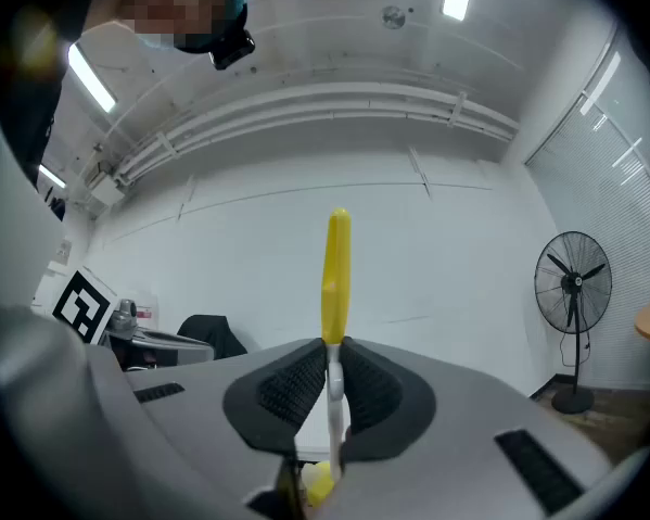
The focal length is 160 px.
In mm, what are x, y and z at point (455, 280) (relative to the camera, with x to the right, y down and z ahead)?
(959, 158, 1005)

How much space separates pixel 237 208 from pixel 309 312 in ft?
3.720

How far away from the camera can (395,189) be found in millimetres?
1294

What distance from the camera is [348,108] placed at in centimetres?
113.3

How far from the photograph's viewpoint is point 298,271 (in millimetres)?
1153

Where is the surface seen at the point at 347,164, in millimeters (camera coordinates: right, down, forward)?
(213, -920, 1427)

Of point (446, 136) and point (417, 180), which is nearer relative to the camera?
point (417, 180)

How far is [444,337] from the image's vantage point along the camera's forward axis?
2.951ft

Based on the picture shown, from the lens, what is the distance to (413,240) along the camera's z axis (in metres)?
1.136

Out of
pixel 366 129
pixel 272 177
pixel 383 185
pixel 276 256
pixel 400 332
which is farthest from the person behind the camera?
pixel 366 129

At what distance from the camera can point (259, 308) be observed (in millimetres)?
1099

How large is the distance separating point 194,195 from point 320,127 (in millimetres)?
1692

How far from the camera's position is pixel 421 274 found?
3.455 ft

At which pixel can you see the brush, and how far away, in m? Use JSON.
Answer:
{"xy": [336, 269], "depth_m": 0.093}

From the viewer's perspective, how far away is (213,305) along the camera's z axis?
1.137 meters

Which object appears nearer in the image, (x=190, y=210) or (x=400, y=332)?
(x=400, y=332)

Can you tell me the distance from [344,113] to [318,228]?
1149 mm

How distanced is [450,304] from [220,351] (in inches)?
58.86
